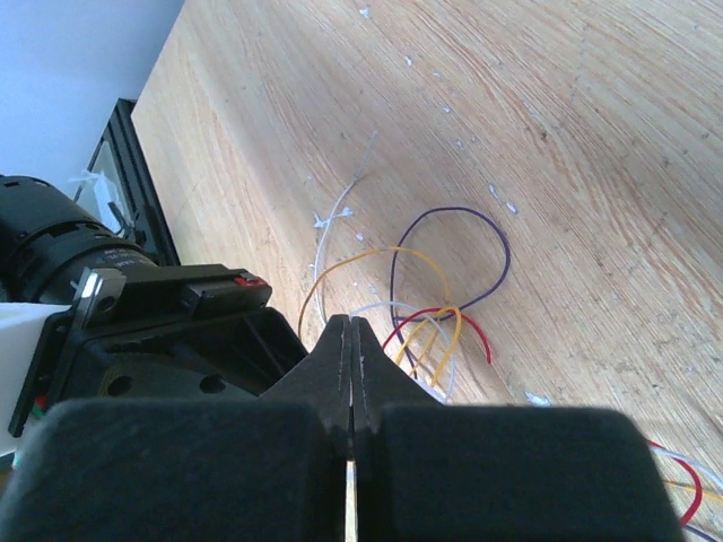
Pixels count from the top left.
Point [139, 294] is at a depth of 15.9cm.
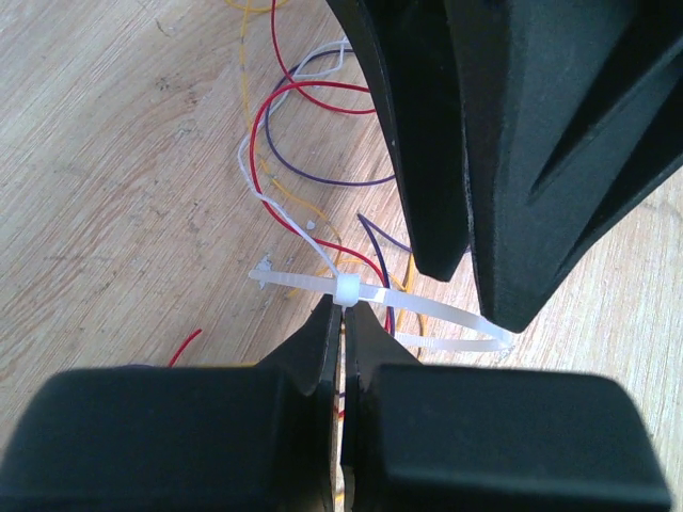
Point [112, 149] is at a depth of 22.9cm.
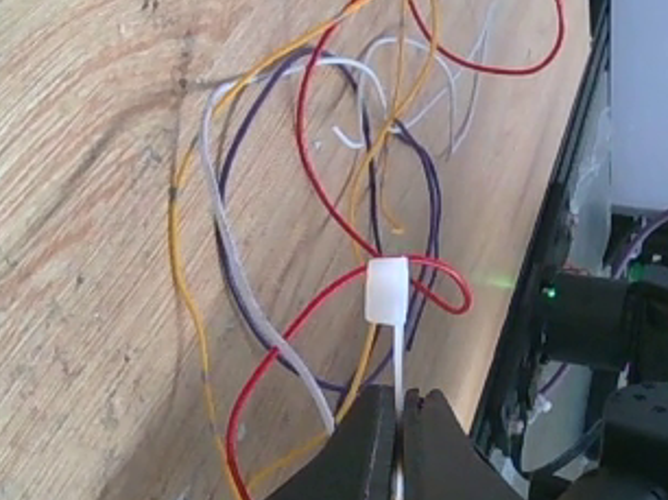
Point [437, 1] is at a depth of 35.9cm.
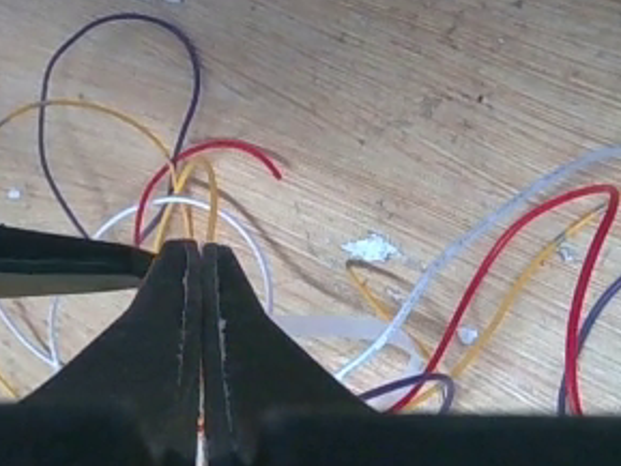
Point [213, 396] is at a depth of 8.3cm.
